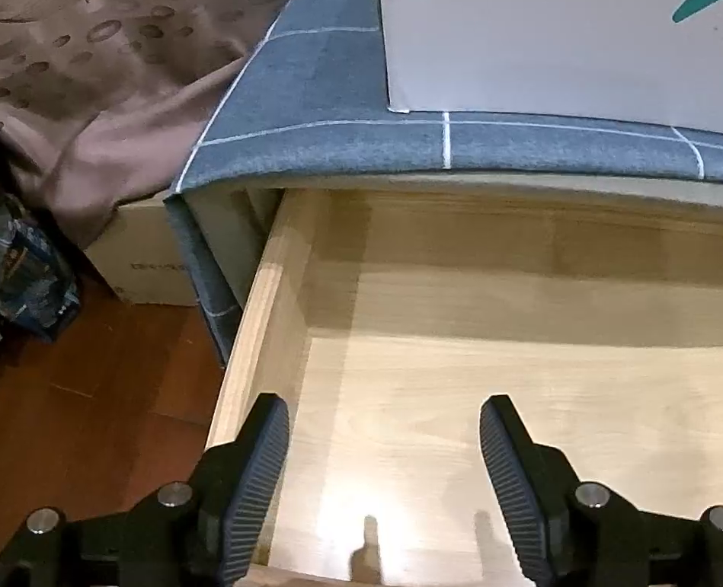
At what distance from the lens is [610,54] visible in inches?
6.89

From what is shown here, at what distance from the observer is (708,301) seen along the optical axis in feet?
0.958

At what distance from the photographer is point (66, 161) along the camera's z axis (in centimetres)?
56.5

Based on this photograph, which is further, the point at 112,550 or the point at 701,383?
the point at 701,383

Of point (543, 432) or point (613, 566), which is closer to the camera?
point (613, 566)

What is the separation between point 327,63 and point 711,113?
22.6cm

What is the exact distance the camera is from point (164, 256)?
2.044 ft

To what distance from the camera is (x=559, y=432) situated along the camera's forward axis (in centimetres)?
25.9

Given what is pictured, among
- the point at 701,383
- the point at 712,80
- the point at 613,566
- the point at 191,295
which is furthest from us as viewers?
the point at 191,295

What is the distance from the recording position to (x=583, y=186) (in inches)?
7.31

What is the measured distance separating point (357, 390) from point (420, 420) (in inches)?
1.73

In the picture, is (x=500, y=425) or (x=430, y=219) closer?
(x=500, y=425)

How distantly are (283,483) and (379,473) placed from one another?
5.7 centimetres

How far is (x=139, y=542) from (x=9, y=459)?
0.820 m

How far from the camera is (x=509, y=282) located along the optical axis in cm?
32.3

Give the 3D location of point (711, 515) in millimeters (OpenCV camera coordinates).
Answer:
(64, 42, 61)

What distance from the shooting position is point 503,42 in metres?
0.182

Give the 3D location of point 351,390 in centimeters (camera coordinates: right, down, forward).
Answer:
(-0.6, 6.1, 28.9)

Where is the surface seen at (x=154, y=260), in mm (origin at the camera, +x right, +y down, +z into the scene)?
(-302, -45, 634)

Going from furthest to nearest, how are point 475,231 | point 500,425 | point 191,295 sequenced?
point 191,295 > point 475,231 > point 500,425

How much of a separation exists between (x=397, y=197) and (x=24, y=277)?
643mm

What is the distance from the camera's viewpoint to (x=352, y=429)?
0.274 meters

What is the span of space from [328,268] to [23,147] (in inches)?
24.58
